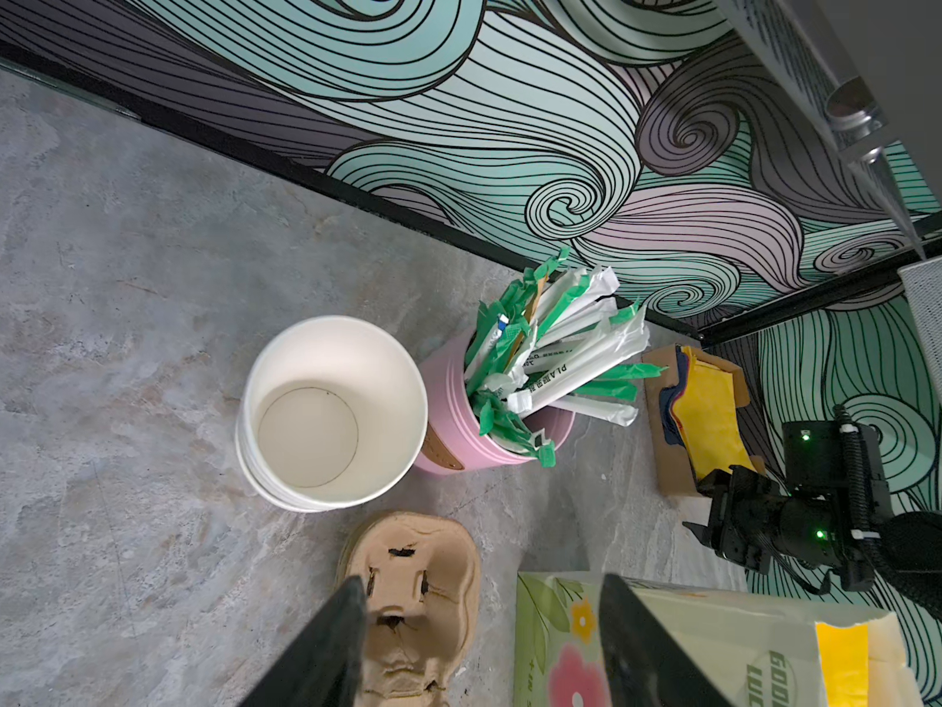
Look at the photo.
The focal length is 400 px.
Operator: How far apart are the jaw tips and the ribbed black hose at <854, 484>?
Robot: My estimate: 425 mm.
